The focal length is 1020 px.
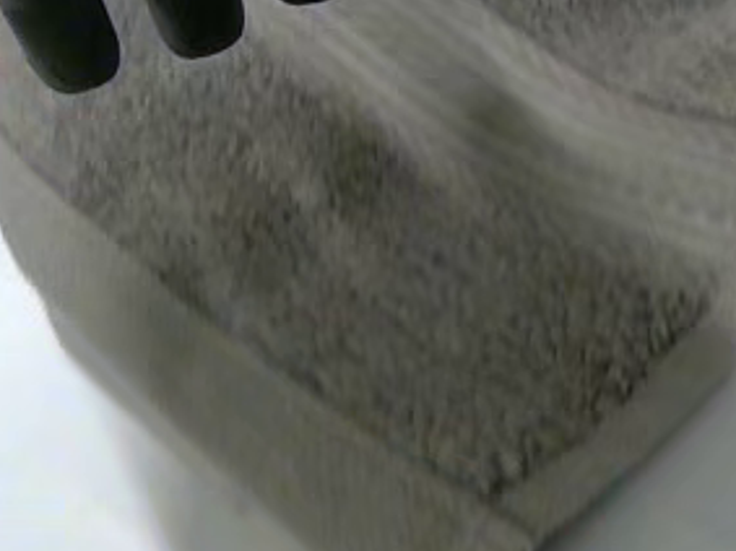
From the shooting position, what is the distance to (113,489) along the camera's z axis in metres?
0.188

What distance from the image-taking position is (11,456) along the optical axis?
210 mm

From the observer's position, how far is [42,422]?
214 millimetres

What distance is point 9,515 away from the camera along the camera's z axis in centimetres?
19.6

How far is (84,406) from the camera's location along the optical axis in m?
0.212

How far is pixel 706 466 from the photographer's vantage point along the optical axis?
0.440 ft

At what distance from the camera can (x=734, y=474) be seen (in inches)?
5.18

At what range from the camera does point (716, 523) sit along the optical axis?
128 mm

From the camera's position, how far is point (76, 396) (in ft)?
0.706
